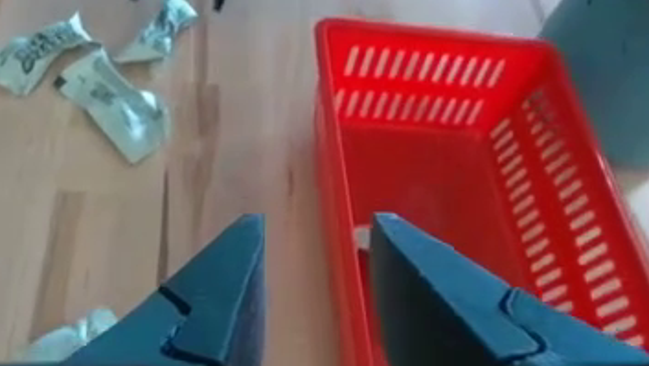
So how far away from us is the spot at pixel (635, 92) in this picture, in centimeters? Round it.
It's roughly 28 cm from the lens.
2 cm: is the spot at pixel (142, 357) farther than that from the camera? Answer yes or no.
yes
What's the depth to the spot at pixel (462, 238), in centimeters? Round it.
Approximately 28 cm.
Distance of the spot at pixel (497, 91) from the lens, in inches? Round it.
Around 11 in.
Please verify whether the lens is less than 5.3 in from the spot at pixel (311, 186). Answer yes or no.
no
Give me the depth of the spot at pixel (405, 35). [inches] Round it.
Close to 10 in.
